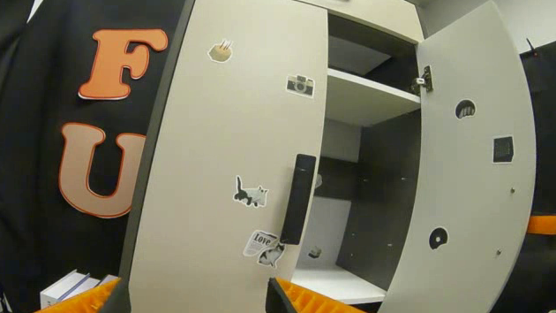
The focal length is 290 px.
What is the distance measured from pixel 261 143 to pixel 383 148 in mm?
402

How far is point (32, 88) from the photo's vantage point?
0.584 m

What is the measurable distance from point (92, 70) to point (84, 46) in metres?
0.112

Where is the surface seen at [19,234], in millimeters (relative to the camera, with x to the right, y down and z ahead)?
(-759, 297, 562)

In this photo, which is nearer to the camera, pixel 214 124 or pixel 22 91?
pixel 214 124

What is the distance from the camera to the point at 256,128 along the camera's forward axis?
1.356 ft

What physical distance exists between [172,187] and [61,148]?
54.9 cm

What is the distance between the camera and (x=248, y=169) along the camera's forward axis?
404 mm

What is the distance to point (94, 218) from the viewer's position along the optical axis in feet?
2.225

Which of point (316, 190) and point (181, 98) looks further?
point (316, 190)

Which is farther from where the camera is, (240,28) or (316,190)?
(316,190)

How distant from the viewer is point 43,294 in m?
0.276

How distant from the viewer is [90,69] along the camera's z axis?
0.672 meters

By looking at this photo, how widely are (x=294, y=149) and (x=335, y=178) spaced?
396mm

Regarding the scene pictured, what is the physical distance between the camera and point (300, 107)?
44.0 cm

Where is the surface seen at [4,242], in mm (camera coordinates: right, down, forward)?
(-811, 334, 527)

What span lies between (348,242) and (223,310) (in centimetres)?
45.8

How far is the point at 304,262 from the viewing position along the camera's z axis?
2.493 feet

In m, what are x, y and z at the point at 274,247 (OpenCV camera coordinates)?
(0.001, 0.154, 0.410)

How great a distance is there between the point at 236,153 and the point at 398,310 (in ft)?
1.489

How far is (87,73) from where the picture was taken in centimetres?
66.9
